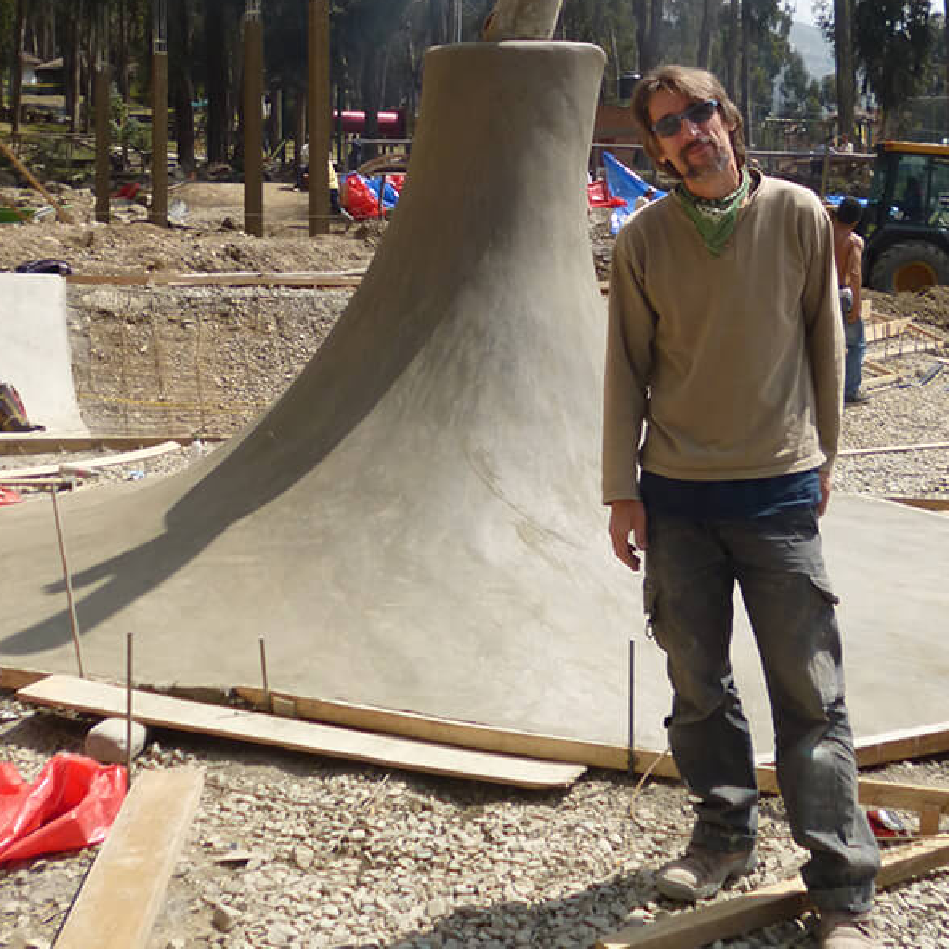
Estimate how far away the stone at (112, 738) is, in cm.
365.4
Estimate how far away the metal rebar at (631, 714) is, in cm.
360.4
